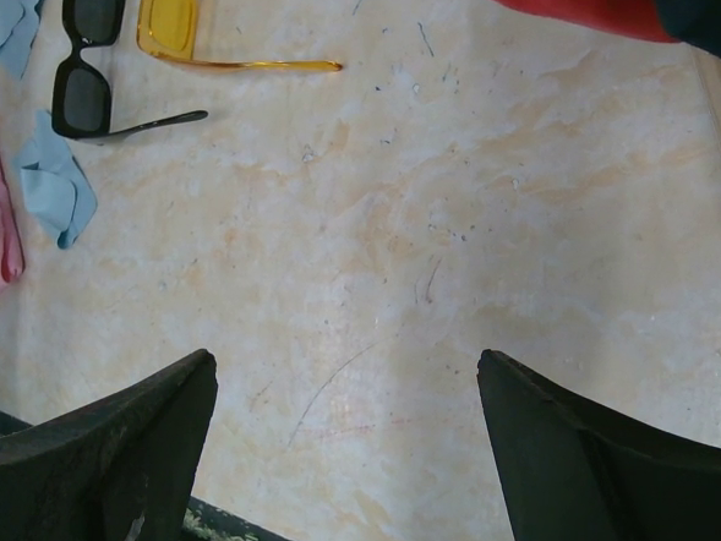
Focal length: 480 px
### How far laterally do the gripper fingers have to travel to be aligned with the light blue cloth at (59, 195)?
Left 0.286 m.

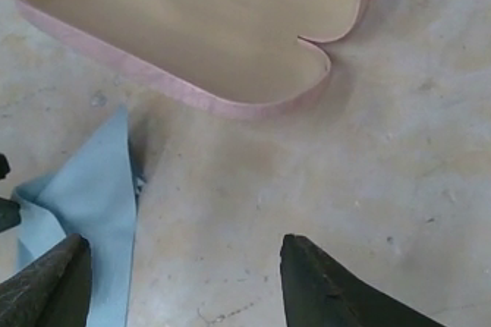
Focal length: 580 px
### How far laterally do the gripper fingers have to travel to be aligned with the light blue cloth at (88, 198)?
Left 0.055 m.

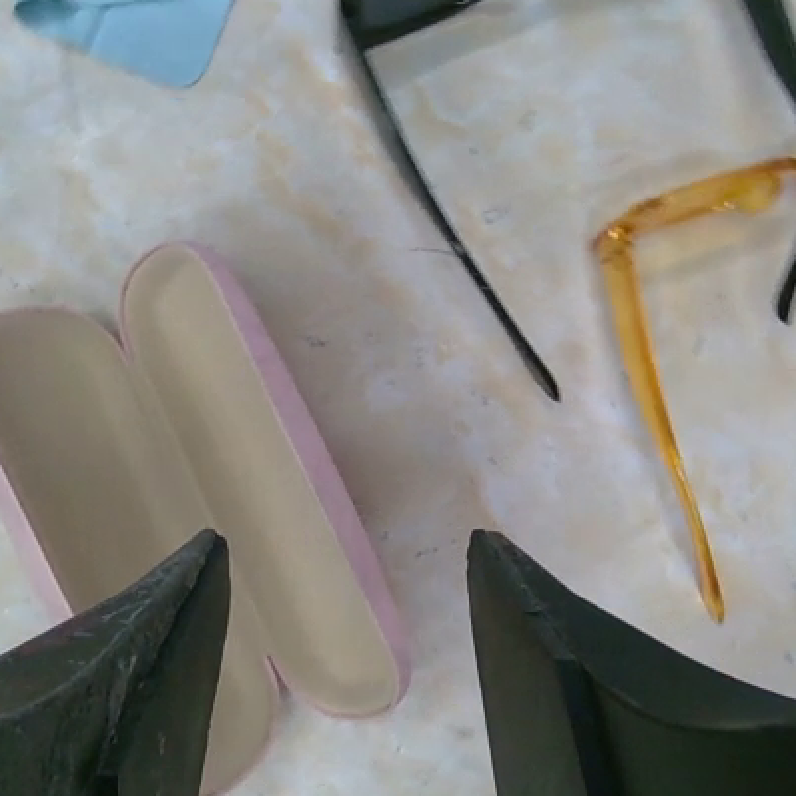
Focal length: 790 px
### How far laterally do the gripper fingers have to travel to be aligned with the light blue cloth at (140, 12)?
Left 0.077 m.

